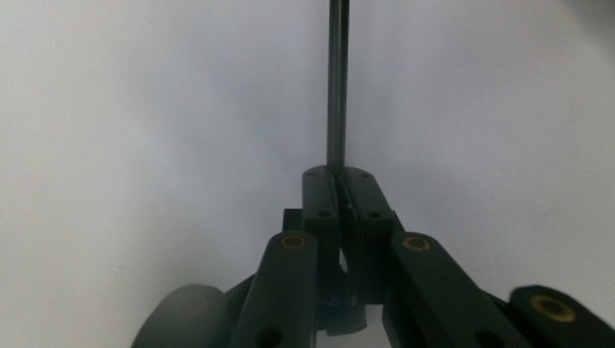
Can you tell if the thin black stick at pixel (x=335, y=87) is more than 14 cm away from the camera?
No.
